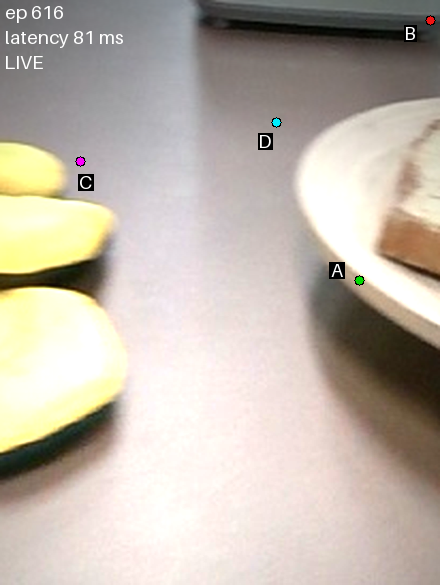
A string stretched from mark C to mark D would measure 0.139 m.
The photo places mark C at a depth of 0.465 m.
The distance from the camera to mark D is 0.538 m.
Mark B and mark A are 0.579 m apart.
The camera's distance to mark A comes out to 0.259 m.
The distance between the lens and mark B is 0.757 m.
